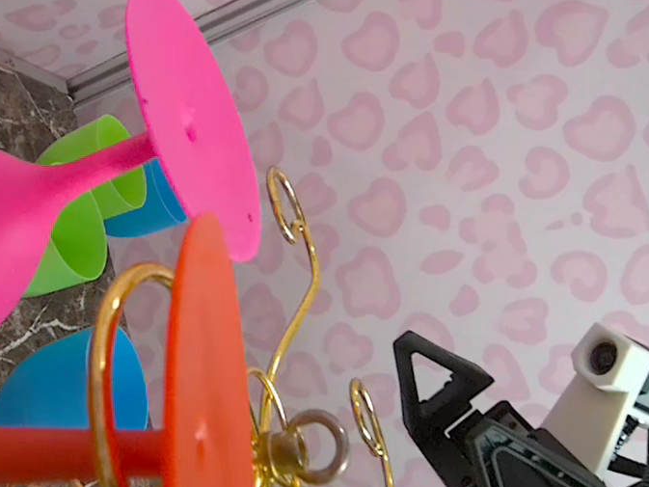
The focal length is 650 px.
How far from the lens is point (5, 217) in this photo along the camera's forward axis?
179mm

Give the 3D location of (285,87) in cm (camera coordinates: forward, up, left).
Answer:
(88.2, 20.0, 6.0)

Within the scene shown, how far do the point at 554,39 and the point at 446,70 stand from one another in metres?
0.124

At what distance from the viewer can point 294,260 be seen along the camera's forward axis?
88.6cm

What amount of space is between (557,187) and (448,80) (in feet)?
0.579

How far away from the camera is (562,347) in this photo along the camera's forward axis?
2.774ft

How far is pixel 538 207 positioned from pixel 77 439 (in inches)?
31.71

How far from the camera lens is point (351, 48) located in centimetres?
87.0

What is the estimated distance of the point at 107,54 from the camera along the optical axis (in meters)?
0.858

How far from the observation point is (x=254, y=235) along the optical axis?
0.190 m

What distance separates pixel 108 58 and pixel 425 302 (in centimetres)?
52.9

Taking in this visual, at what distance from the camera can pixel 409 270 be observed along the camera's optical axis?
0.867m

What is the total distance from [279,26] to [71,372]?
60.1 cm

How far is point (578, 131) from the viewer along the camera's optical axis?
0.841 meters

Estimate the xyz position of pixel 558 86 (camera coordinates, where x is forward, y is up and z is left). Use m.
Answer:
(0.842, 0.178, -0.268)

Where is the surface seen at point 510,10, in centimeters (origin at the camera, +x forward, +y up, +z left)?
(84.4, 26.9, -21.6)

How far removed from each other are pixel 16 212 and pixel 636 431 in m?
0.421

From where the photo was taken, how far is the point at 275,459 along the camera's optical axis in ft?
0.683
